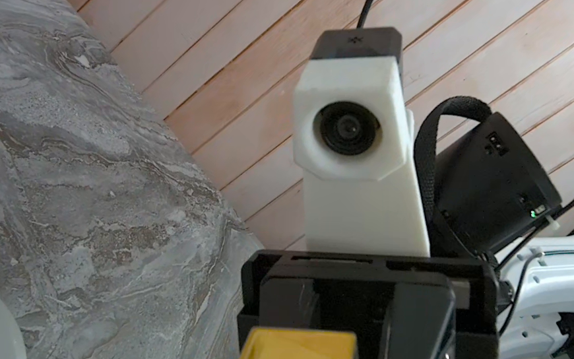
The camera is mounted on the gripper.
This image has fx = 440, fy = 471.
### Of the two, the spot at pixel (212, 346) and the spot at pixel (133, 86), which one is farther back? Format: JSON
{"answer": "spot at pixel (133, 86)"}

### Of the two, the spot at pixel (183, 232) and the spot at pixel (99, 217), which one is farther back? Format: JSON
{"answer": "spot at pixel (183, 232)"}

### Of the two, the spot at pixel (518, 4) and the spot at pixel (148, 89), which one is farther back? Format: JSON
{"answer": "spot at pixel (148, 89)"}

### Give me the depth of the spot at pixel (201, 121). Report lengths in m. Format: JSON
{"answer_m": 0.686}

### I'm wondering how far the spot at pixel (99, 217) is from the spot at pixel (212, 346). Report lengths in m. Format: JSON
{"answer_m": 0.169}

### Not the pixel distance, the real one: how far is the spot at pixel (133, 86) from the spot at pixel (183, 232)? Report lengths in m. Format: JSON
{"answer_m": 0.221}

